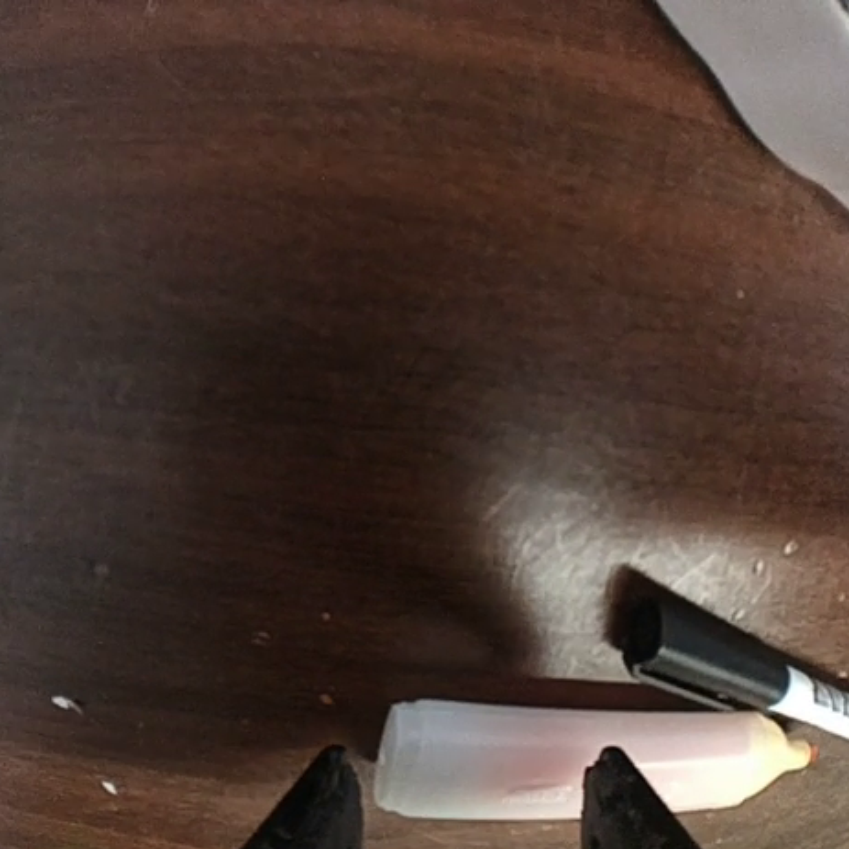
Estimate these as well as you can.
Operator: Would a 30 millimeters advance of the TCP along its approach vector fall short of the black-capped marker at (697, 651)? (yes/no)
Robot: no
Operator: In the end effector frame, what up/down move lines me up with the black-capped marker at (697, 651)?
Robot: Approximately 13 millimeters up.
